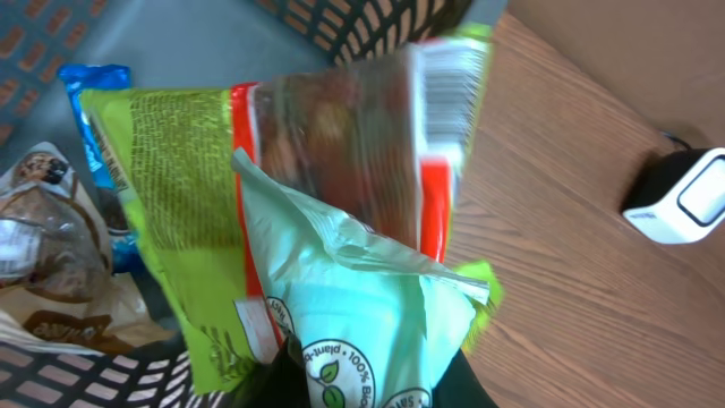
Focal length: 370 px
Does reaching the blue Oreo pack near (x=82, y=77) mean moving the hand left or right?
left
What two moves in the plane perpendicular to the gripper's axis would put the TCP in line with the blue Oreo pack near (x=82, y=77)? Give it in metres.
0.250 left / 0.032 up
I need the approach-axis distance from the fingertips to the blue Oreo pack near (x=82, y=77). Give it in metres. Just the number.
0.269
